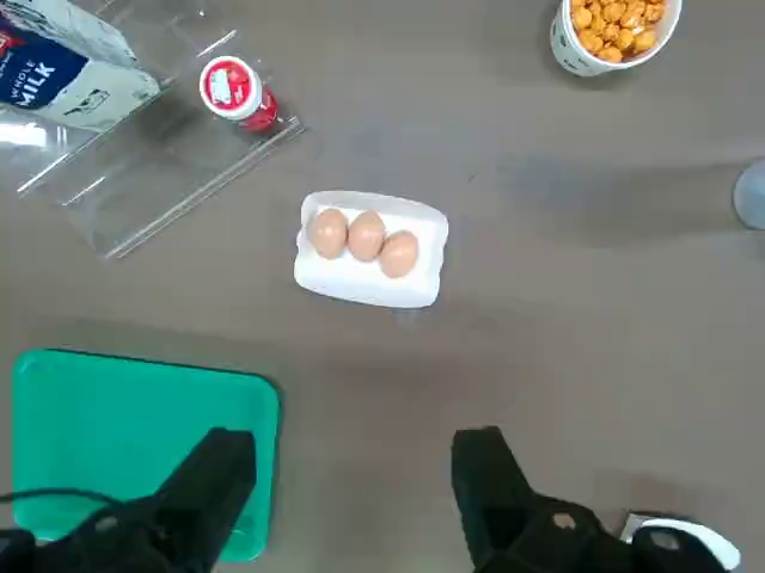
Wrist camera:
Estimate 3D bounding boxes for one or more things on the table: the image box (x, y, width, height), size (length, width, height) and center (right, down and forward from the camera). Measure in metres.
1. white egg tray: [294, 191, 154, 117]; [0.175, 0.129, 0.024]; [-0.015, -0.045, 0.561] m

